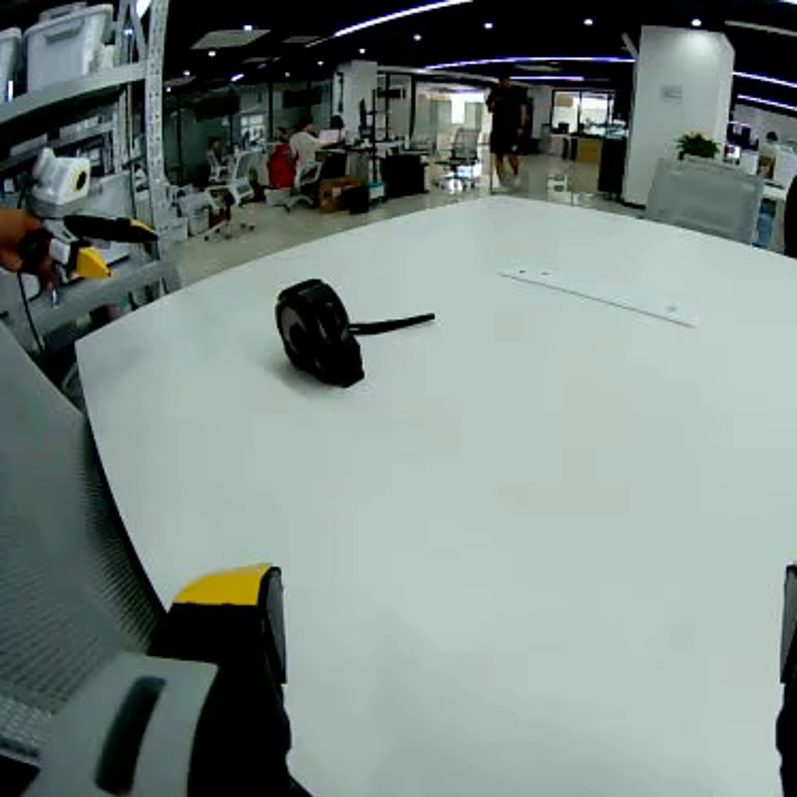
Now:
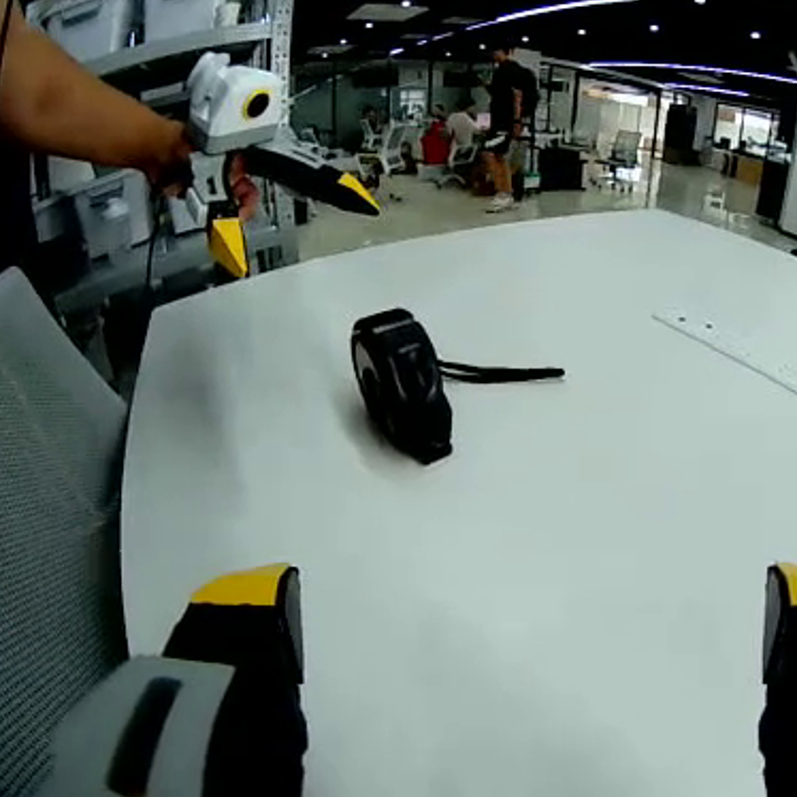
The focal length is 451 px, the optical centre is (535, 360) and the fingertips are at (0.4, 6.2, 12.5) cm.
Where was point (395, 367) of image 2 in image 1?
[318, 318]
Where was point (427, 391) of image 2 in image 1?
[341, 333]
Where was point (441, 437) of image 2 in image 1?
[356, 364]
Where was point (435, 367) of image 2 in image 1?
[345, 317]
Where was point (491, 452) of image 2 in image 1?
[393, 373]
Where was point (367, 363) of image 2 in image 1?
[295, 320]
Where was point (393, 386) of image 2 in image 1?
[317, 333]
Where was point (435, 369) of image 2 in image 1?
[345, 318]
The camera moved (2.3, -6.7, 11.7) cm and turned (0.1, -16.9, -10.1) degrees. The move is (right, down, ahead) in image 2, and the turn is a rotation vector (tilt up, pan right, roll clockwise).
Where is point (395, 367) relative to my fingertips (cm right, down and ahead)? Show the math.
Same point in image 1: (318, 318)
Lens distortion: too large to triangulate
Estimated depth ≈ 29.1 cm
Right of the camera ≈ -9.4 cm
Down from the camera ≈ 0.5 cm
From the fingertips = (right, down, depth) - fingertips = (-9.4, 0.5, 29.1) - (0.4, 6.2, 12.5) = (-9.8, -5.7, 16.6) cm
Is that point where the fingertips would close? no
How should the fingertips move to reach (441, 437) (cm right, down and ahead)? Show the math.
Same point in image 1: (356, 364)
Lens distortion: small
Corrected for the turn = (356, 364) rotated by (-0.1, 16.9, 10.1) degrees = (499, 346)
Shift in y = 346 - 437 = -91 px
Pixels from centre = 346 - 360 = -14 px
Depth = (focal length * move down - pixels from centre * move ahead) / shift = (451 * (-6.7) - (-14) * 11.7) / (-91) = (-3021.7 - (-163.8)) / (-91) = -2857.9 / (-91) = 31.4 cm
Right of the camera ≈ -6.8 cm
Down from the camera ≈ 5.5 cm
From the fingertips = (right, down, depth) - fingertips = (-6.8, 5.5, 31.4) - (0.4, 6.2, 12.5) = (-7.2, -0.7, 18.9) cm
Is that point where the fingertips would close? no
